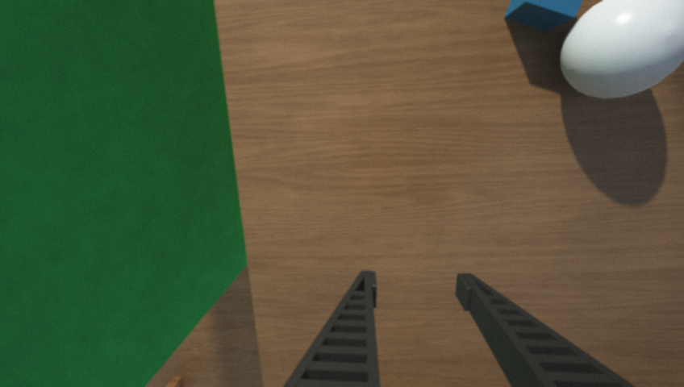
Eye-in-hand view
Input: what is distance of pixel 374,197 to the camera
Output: 23.7 centimeters
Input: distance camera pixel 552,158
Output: 22.1 centimeters
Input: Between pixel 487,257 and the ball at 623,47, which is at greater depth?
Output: pixel 487,257
